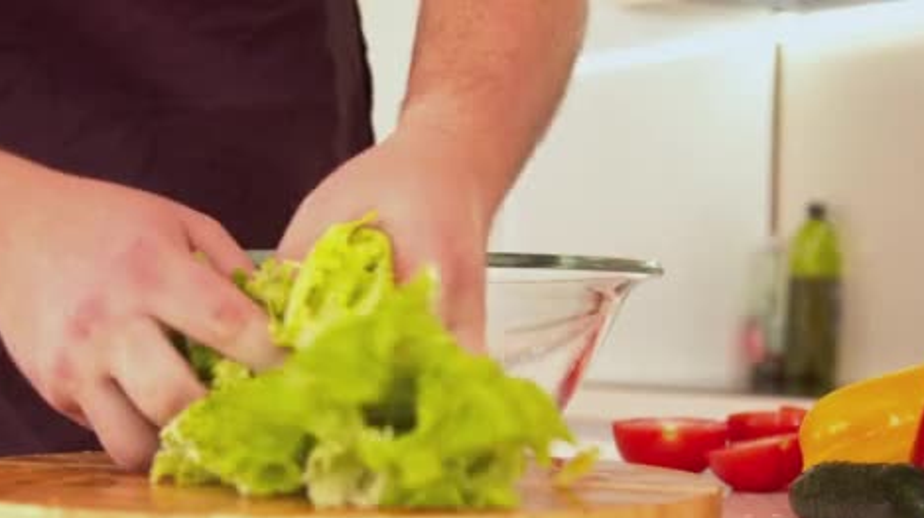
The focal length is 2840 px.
distance from pixel (274, 211) to the bottle with green liquid @ (812, 306) is roughly 1.51 meters
The photo places pixel (487, 81) at a depth of 1.52 meters.
The yellow bell pepper @ (869, 418) and the clear glass bowl @ (550, 314) sit about 0.23 meters from each other.
From where the picture was taken, the cucumber @ (875, 501) is about 1.44 meters away.
The clear glass bowl @ (550, 314) has a depth from the camera of 1.54 meters.
